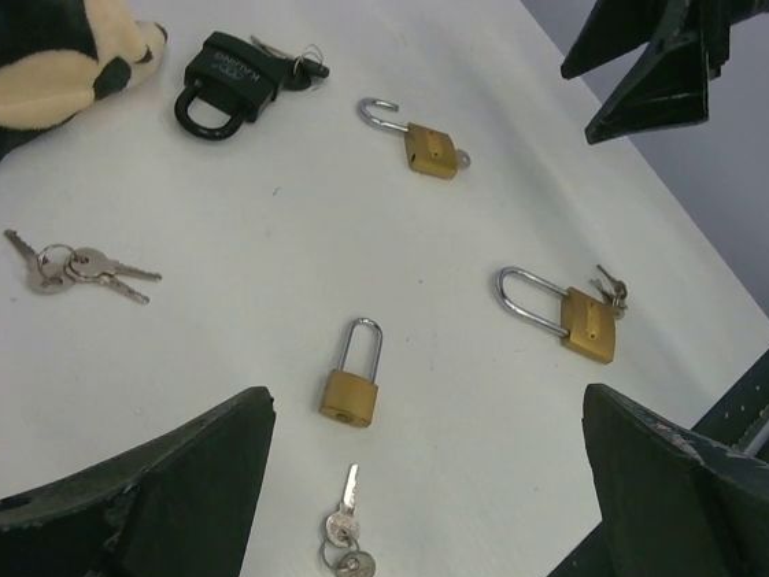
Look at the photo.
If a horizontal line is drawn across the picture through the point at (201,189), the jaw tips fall below it.
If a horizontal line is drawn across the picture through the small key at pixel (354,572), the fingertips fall above it.
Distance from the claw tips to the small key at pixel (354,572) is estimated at 16.3 centimeters.
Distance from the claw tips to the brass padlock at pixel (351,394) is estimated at 16.4 centimeters.
